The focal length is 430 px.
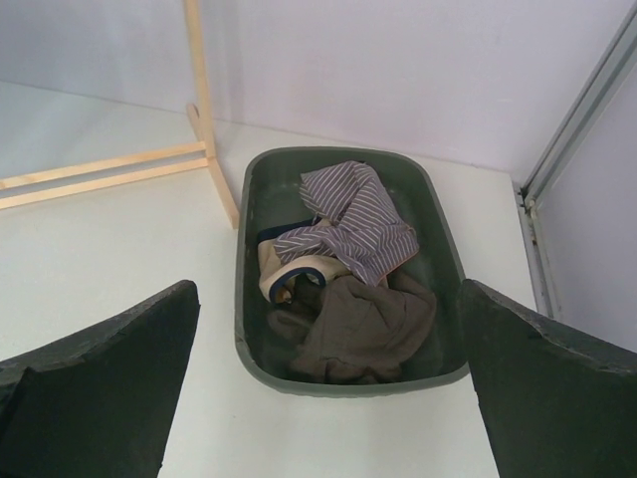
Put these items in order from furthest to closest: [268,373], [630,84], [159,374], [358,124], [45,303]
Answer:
[358,124]
[630,84]
[45,303]
[268,373]
[159,374]

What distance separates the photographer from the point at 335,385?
0.390 m

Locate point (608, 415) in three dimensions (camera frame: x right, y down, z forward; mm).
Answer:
(48, 29, 68)

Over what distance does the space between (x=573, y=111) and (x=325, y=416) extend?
539 mm

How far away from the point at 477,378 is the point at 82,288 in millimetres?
488

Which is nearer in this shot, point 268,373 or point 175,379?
point 175,379

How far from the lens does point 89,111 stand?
714mm

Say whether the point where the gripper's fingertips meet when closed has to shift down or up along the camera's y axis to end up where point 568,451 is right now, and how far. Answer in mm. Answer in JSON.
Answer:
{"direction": "down", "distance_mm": 24}

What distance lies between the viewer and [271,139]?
70.3 cm

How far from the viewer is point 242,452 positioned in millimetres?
400

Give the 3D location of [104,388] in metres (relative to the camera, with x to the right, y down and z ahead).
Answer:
(-0.044, 0.030, 0.088)

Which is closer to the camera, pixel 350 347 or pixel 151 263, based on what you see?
pixel 350 347

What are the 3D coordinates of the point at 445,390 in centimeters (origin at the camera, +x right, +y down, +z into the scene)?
(13.5, 16.1, 45.0)

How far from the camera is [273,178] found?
60.4 centimetres

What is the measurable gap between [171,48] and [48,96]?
0.249m

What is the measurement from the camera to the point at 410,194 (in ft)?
1.954

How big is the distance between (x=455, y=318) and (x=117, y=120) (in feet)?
1.964

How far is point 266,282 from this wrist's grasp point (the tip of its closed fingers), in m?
0.317

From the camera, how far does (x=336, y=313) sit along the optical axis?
0.427 m

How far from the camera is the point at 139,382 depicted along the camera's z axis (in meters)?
0.104

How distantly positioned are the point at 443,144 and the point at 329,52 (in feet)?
0.764

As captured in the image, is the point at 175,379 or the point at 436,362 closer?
the point at 175,379

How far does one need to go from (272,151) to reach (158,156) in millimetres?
174

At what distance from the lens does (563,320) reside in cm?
57.0

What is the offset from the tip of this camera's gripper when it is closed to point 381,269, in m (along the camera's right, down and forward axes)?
(0.068, 0.017, 0.335)

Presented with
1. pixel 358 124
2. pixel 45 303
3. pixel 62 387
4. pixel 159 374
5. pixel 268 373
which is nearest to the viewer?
pixel 62 387

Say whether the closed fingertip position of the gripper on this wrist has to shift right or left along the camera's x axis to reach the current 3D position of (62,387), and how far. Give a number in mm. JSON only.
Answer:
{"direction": "left", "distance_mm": 48}
